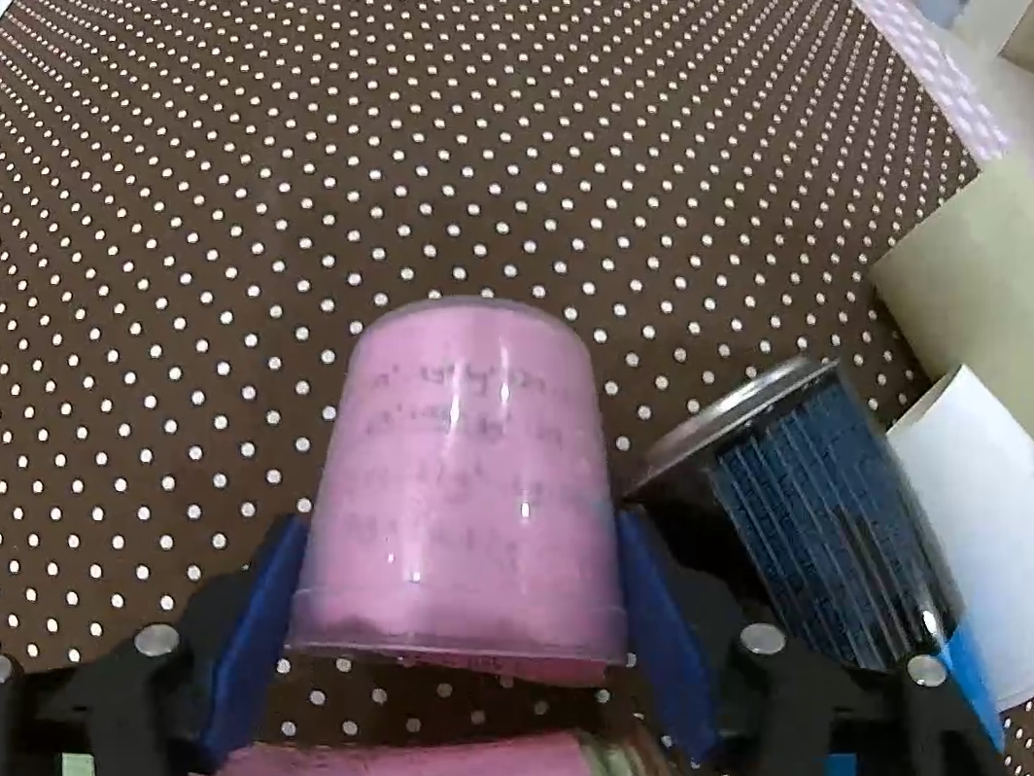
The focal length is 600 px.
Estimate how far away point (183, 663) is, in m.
0.07
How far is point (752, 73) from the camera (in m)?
0.24
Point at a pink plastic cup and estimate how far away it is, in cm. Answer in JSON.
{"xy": [464, 507], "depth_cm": 9.4}
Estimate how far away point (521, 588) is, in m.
0.09
